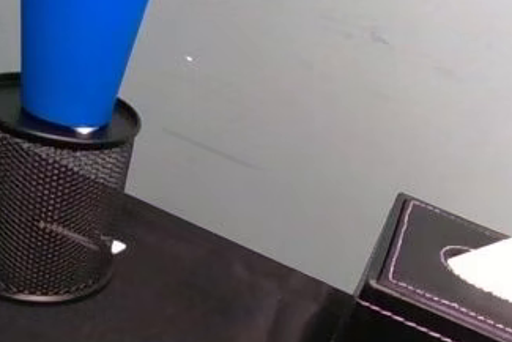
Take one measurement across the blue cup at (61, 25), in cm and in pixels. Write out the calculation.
Real size: about 5.0 cm
Edges: (21, 13), (130, 48)
Size in pixels = sqrt((130 - 21)^2 + (48 - 13)^2) = 114 px
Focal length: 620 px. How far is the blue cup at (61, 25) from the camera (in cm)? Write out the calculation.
Distance = focal length * real size / size in pixels = 620 * 5.0 / 114 = 27.2 cm
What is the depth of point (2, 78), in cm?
32.4
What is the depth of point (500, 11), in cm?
57.2
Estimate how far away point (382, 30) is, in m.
0.615
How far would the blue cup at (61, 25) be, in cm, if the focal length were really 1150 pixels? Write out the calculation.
Distance = focal length * real size / size in pixels = 1150 * 5.0 / 114 = 50.4 cm
